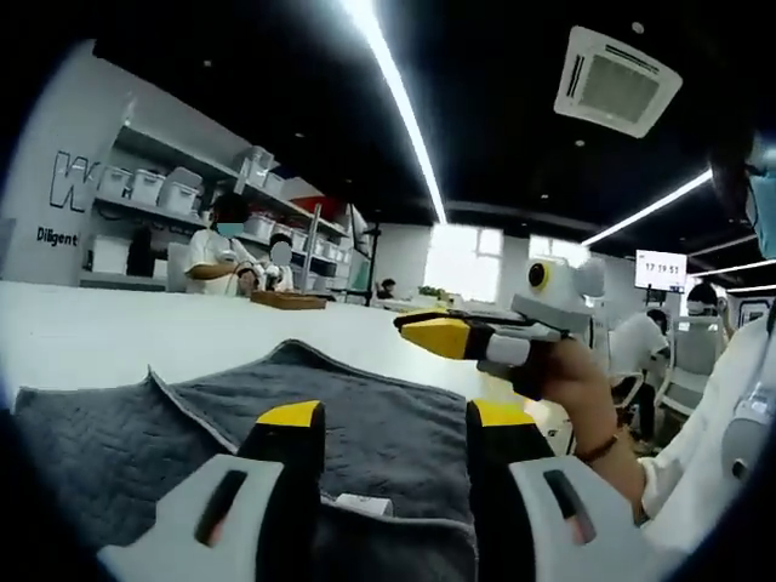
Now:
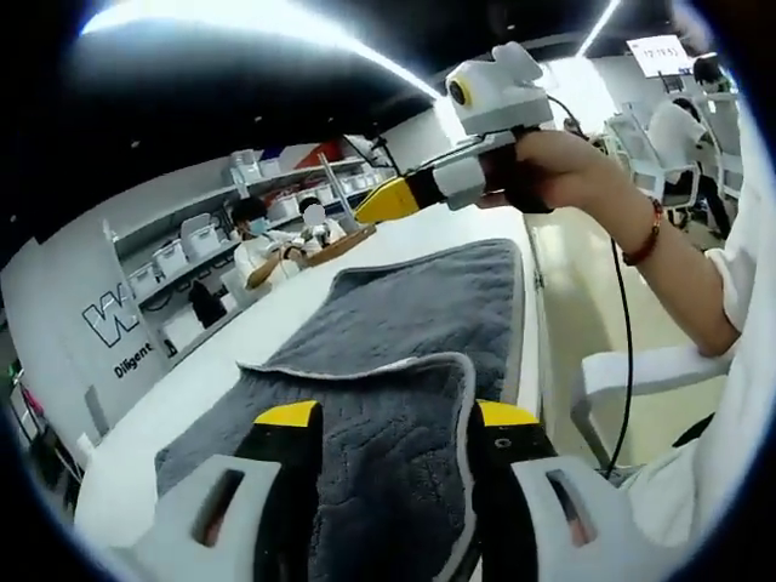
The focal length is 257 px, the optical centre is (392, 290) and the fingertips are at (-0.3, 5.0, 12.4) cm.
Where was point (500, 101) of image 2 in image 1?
[568, 305]
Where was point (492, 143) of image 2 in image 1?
[545, 336]
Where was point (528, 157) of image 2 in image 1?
[558, 356]
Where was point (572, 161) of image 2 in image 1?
[585, 373]
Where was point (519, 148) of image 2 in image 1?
[556, 347]
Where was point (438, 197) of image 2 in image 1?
[479, 354]
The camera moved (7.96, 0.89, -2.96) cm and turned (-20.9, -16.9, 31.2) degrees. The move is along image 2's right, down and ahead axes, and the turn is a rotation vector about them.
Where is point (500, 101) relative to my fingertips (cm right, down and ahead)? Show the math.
Same point in image 1: (568, 305)
Lens distortion: too large to triangulate
Depth by eye ≈ 13.1 cm
Right of the camera ≈ 7.5 cm
Down from the camera ≈ -13.2 cm
Offset = (right, down, depth) - fingertips = (7.5, -13.2, 13.1) - (-0.3, 5.0, 12.4) = (7.8, -18.2, 0.7) cm
Is that point where the fingertips would close? no
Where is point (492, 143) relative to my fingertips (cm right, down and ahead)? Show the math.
Same point in image 1: (545, 336)
Lens distortion: too large to triangulate
Depth by eye ≈ 14.7 cm
Right of the camera ≈ 7.0 cm
Down from the camera ≈ -10.2 cm
Offset = (right, down, depth) - fingertips = (7.0, -10.2, 14.7) - (-0.3, 5.0, 12.4) = (7.3, -15.2, 2.3) cm
Is that point where the fingertips would close? no
